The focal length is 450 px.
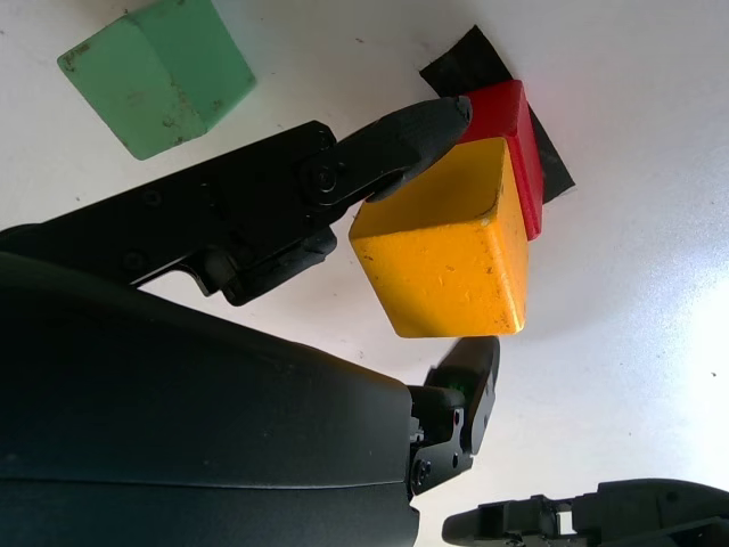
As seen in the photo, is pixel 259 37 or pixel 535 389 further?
pixel 535 389

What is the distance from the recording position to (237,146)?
0.241 metres

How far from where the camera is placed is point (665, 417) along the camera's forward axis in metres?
0.322

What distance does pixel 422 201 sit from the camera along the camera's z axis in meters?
0.137

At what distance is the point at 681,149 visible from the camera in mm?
190

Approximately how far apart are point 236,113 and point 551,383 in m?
0.276

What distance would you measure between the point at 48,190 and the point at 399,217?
28.4cm

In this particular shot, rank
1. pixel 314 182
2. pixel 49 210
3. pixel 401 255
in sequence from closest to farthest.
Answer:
pixel 314 182, pixel 401 255, pixel 49 210

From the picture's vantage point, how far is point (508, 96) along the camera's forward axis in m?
0.174

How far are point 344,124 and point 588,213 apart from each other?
128mm

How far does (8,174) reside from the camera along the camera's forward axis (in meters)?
0.298

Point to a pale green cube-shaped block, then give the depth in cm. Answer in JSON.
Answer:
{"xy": [156, 71], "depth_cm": 16.6}

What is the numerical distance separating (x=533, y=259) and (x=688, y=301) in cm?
8.8

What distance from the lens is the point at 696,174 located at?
19.6 centimetres

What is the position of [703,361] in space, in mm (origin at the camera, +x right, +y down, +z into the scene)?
(204, 54, 275)

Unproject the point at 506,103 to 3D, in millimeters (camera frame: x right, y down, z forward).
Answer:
(50, -65, 170)

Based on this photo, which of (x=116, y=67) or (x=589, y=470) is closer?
(x=116, y=67)

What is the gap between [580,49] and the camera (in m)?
0.172
